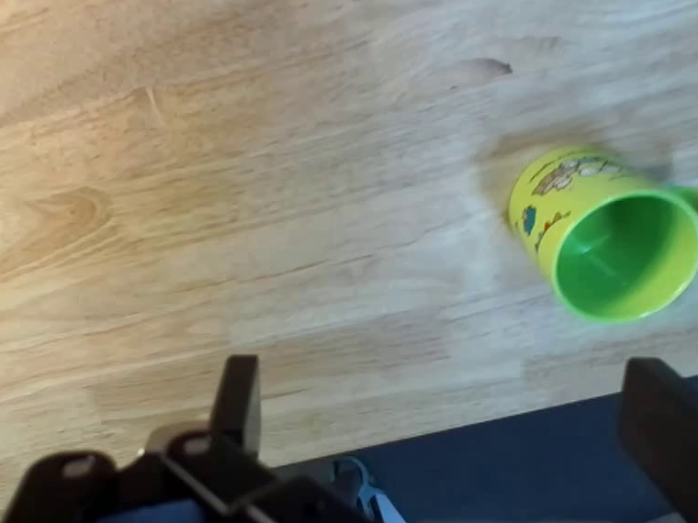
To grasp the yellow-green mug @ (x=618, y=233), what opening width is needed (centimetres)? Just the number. 12.0
